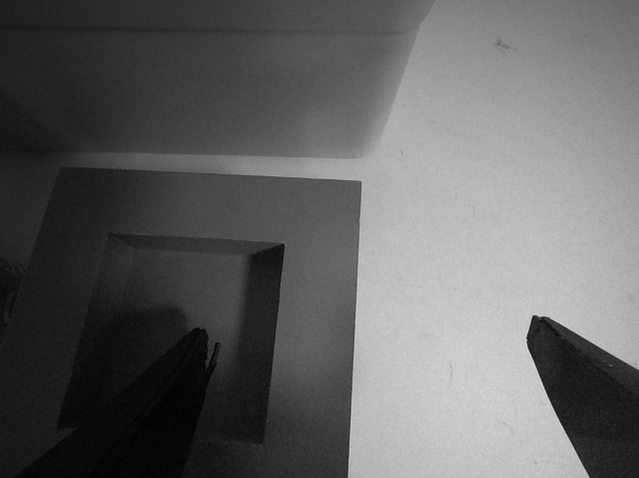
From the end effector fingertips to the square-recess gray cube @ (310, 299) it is 0.6 inches.
